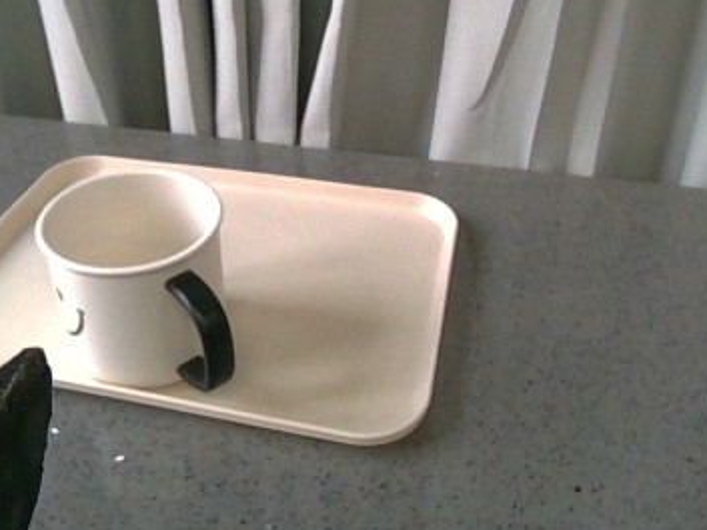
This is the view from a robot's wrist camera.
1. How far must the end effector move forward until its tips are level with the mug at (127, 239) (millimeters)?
approx. 316 millimeters
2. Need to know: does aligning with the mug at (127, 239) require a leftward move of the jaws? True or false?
true
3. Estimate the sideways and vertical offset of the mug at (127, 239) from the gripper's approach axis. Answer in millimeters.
left: 120 millimeters, then down: 185 millimeters
